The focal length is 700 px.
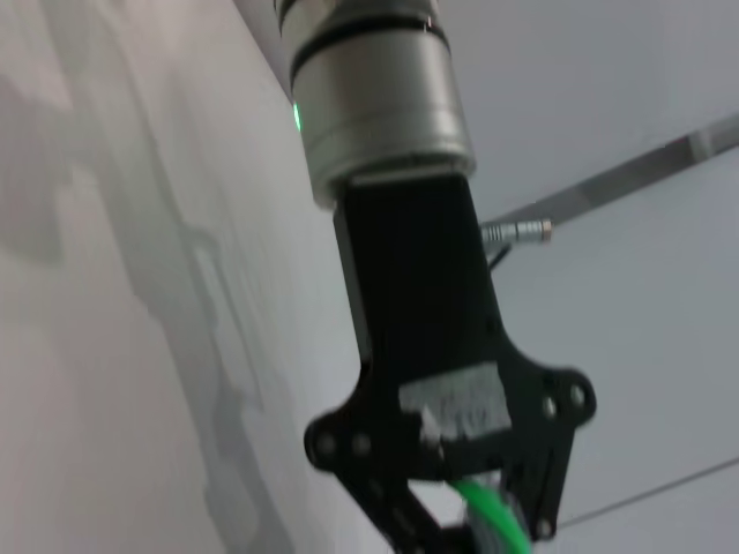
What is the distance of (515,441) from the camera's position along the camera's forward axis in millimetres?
190

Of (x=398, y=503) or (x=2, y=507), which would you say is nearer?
(x=2, y=507)

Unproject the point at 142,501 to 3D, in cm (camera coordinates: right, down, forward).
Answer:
(-5.4, 5.2, 16.3)

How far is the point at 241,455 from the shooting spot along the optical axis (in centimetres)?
22.8

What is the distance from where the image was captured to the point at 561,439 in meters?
0.193

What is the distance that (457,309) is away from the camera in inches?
7.96

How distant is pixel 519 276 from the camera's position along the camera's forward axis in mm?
973

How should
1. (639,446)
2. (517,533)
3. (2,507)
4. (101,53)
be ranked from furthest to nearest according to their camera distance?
1. (639,446)
2. (101,53)
3. (517,533)
4. (2,507)

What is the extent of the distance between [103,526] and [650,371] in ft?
2.634

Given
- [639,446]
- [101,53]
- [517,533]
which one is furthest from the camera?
[639,446]

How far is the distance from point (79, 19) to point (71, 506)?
0.591 feet

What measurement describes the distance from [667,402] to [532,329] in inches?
7.36

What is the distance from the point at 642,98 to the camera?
2.849 feet

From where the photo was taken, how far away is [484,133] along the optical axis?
2.829 ft

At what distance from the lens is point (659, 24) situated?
79.5cm

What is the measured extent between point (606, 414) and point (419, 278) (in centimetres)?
70.4

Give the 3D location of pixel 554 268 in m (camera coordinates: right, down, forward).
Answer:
(0.243, -0.014, 0.961)

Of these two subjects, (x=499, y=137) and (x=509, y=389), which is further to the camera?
(x=499, y=137)

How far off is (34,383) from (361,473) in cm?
8.4

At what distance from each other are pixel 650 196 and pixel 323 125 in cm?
84.9

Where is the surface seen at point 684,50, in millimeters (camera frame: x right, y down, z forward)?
(359, -268, 827)

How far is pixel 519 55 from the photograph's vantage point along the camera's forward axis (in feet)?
2.588

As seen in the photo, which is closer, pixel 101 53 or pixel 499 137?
pixel 101 53
